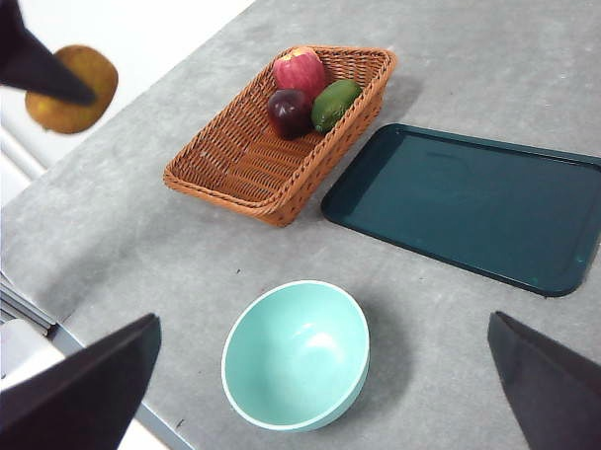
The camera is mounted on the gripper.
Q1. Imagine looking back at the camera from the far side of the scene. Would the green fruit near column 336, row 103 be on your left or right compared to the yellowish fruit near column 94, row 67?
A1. left

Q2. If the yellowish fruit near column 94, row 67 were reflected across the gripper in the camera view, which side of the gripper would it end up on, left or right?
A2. right

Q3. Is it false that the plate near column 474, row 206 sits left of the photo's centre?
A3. yes

